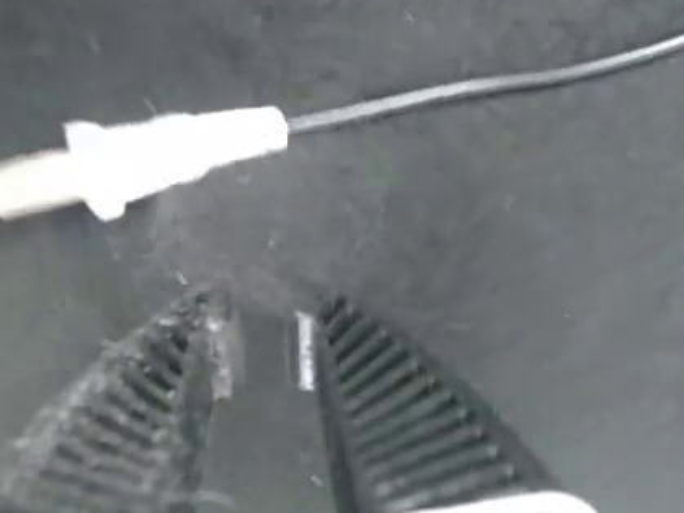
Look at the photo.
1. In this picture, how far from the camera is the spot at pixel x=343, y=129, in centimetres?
15.1cm
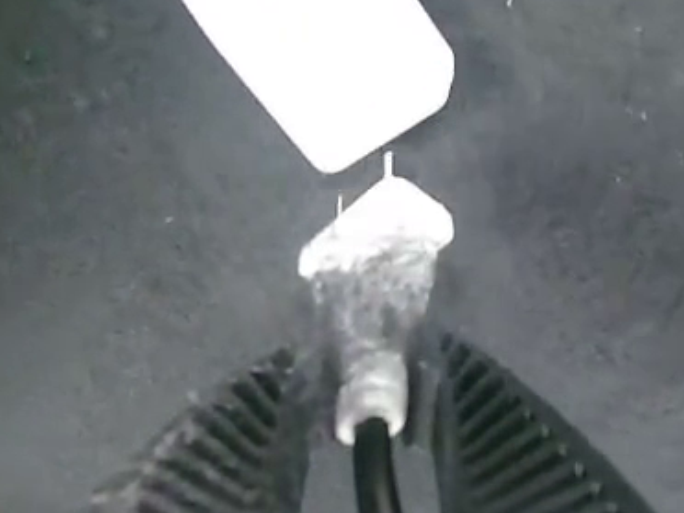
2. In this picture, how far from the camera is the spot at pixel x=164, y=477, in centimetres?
9.9cm
